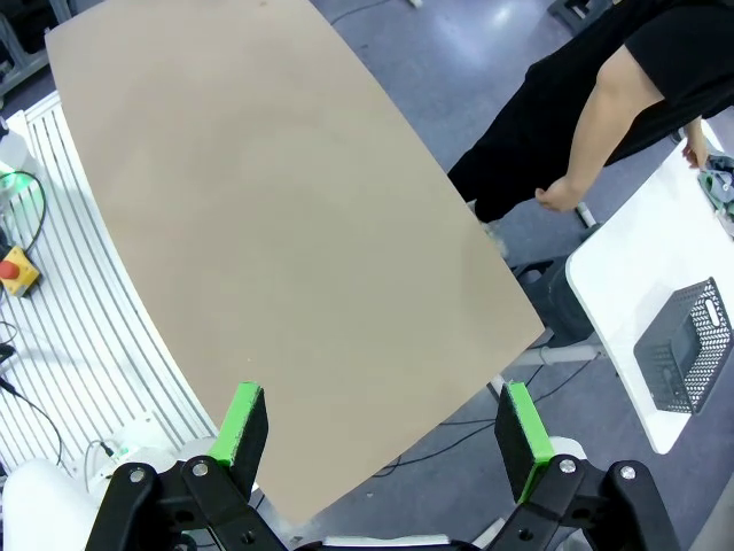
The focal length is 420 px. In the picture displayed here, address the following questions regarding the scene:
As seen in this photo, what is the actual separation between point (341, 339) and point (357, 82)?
51.9cm

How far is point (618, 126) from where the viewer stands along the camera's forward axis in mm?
568

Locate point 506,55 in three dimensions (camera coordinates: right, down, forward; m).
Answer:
(0.821, -1.370, 2.137)

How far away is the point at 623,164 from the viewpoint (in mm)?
2191

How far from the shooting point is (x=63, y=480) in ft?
1.096

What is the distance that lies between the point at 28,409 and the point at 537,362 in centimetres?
145.2

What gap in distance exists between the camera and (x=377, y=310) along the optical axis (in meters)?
0.702

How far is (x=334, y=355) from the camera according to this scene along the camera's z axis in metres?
0.670

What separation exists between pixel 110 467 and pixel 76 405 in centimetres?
15.5

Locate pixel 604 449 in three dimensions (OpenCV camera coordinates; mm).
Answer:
(1197, 835, 1760)

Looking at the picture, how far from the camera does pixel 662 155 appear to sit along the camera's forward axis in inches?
92.56

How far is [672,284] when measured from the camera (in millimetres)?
914

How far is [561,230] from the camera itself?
193.8cm

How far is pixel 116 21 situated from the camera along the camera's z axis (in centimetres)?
68.8

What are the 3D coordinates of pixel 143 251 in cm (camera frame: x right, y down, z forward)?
(-37.7, -5.5, 62.6)

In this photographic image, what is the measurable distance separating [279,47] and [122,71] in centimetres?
33.9

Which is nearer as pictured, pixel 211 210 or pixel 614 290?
pixel 211 210

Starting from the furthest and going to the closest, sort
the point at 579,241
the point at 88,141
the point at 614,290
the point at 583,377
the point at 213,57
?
1. the point at 579,241
2. the point at 583,377
3. the point at 614,290
4. the point at 213,57
5. the point at 88,141

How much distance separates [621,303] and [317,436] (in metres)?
0.734

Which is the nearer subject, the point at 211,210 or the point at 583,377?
the point at 211,210

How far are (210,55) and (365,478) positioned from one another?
857 millimetres

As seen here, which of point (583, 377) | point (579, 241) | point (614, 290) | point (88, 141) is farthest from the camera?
point (579, 241)

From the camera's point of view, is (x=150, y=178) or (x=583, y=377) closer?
(x=150, y=178)
